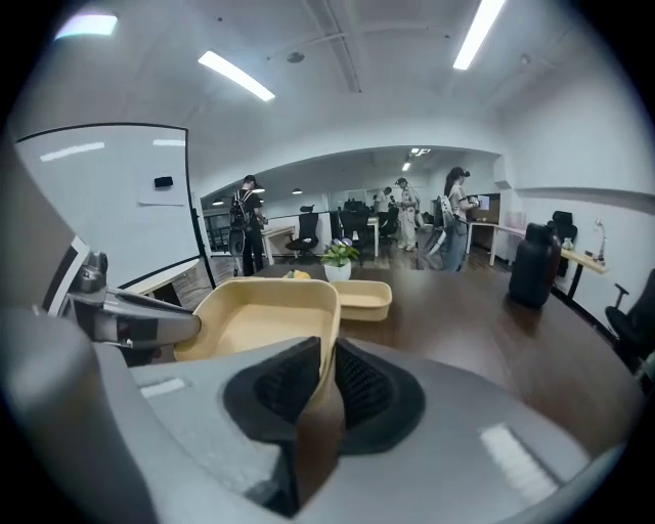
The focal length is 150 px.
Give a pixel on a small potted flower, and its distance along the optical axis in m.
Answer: <338, 261>, 0.47 m
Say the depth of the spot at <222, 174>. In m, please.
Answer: It's 3.45 m away.
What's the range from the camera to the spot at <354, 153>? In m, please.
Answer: Depth: 2.58 m.
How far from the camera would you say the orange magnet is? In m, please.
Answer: I can't answer that: there isn't an orange magnet in the photo.
